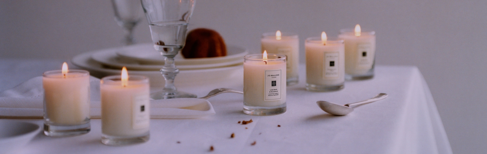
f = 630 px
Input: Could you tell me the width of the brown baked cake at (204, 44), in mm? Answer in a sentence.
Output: Edge to edge, the brown baked cake at (204, 44) spans 61 mm.
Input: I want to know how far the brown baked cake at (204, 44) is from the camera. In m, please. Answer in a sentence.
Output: Along the camera's viewing axis, the brown baked cake at (204, 44) is 0.967 m out.
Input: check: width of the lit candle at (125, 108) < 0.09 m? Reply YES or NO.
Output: YES
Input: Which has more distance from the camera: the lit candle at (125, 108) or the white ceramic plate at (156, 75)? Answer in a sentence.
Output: Of the two, the white ceramic plate at (156, 75) and the lit candle at (125, 108), the farther is the white ceramic plate.
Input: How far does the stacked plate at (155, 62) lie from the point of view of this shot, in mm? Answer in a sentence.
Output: The z-distance from the camera to the stacked plate at (155, 62) is 898 mm.
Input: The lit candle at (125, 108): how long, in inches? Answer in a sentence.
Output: The object referred to as the lit candle at (125, 108) is roughly 2.9 in long.
